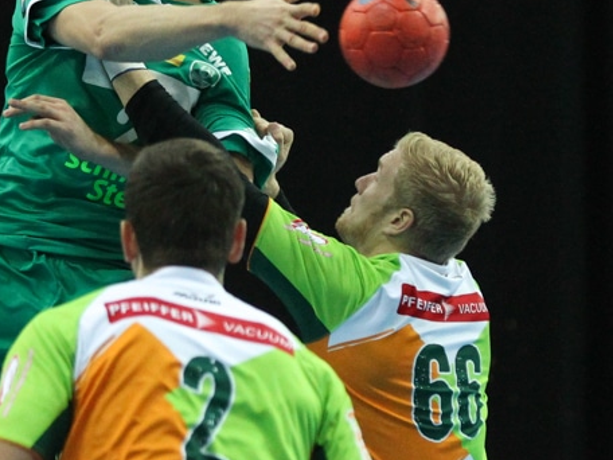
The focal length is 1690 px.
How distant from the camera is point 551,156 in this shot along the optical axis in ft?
61.4

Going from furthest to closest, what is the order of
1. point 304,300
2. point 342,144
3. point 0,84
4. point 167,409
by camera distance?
point 342,144
point 0,84
point 304,300
point 167,409

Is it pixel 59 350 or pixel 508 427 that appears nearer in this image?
pixel 59 350

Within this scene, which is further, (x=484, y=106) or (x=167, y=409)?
(x=484, y=106)

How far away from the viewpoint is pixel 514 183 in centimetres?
1859

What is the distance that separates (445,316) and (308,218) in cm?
1125

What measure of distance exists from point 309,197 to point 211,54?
11189 millimetres

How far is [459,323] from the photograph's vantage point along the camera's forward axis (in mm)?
5554

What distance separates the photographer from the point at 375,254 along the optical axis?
5.66 metres

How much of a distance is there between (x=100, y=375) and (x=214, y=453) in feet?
0.94

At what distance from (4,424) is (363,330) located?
6.84 feet

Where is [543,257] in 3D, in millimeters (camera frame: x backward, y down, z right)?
(-18704, 296, 2573)

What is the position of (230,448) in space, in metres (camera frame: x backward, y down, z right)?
(-3.54, 0.45, -0.16)

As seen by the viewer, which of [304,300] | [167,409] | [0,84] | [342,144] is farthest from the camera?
[342,144]

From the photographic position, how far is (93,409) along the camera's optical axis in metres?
3.53

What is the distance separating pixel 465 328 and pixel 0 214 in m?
1.56

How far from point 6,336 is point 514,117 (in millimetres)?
13578

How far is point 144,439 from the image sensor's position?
348 centimetres

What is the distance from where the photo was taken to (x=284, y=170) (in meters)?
16.4

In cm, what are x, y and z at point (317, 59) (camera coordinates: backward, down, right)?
(-1683, -169, 11)

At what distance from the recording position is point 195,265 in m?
3.69

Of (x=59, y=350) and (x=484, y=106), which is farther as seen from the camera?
(x=484, y=106)

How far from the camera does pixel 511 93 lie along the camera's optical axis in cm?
1842
